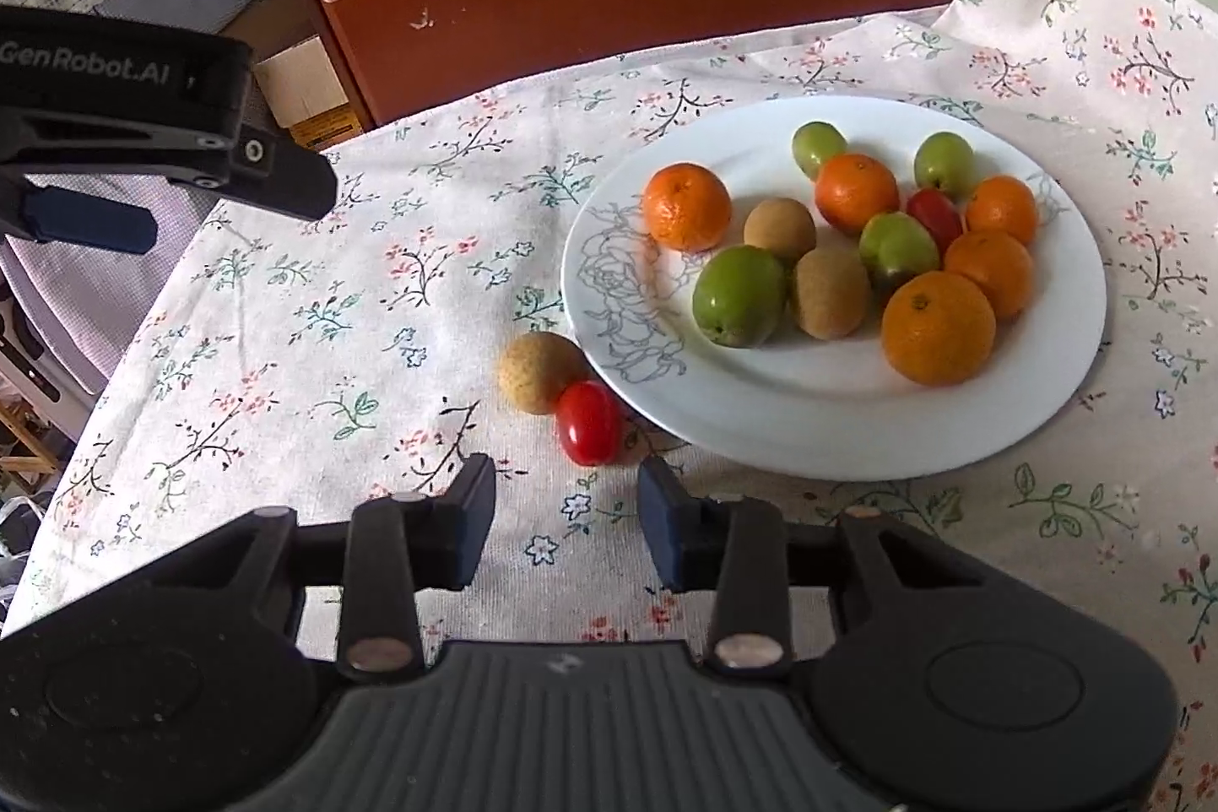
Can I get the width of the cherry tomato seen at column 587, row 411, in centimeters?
1.9 cm.
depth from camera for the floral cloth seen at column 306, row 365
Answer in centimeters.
26.3 cm.
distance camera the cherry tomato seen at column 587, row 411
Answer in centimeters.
18.4 cm.
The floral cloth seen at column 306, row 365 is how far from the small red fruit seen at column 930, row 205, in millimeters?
262 mm.
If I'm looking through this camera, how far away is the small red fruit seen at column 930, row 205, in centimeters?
19.5 cm.
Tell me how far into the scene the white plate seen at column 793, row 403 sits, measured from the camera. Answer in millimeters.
174 mm.
